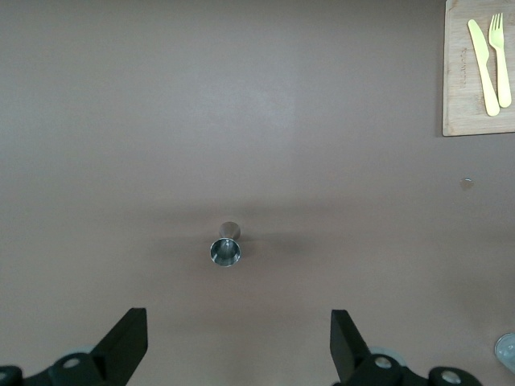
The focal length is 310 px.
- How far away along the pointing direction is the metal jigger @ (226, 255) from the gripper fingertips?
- 34.0 centimeters
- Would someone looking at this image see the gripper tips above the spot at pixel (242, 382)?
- yes
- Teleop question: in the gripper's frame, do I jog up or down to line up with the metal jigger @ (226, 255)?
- down
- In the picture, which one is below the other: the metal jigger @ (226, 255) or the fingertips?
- the fingertips
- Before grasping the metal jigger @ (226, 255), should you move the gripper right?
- no
